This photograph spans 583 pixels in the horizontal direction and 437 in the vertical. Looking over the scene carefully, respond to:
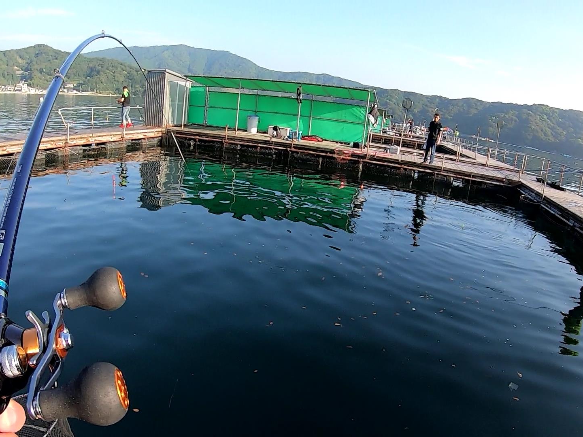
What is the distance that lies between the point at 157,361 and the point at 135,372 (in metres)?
0.31

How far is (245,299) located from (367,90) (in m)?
19.5

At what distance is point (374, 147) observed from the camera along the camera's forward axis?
3023 centimetres

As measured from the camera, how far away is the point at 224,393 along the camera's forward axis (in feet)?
16.4

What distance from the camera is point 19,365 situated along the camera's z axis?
1.79 meters

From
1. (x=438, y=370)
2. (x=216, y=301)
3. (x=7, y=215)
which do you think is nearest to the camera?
(x=7, y=215)

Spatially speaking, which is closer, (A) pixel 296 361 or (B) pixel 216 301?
(A) pixel 296 361

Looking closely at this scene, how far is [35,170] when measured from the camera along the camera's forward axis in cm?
1692

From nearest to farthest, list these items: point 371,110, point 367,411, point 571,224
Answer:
point 367,411 → point 571,224 → point 371,110

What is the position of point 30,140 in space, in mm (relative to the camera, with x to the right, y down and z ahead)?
(-2049, -613, 3396)

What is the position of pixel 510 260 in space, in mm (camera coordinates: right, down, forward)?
(5686, 1086, 11230)

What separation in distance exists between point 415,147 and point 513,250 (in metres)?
27.8

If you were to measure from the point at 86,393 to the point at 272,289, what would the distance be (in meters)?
6.42

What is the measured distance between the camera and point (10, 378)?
1.78m

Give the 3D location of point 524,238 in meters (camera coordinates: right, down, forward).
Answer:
(7.47, 0.65, 13.88)

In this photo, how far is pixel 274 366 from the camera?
5586mm

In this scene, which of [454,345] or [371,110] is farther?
[371,110]

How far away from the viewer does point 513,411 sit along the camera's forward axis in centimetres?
519

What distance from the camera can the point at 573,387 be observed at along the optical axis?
19.3 ft

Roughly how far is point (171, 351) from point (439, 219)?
11.7 metres

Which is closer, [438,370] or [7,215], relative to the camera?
[7,215]

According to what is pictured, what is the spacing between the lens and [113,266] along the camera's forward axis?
8439 millimetres

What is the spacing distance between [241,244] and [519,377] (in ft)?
20.1
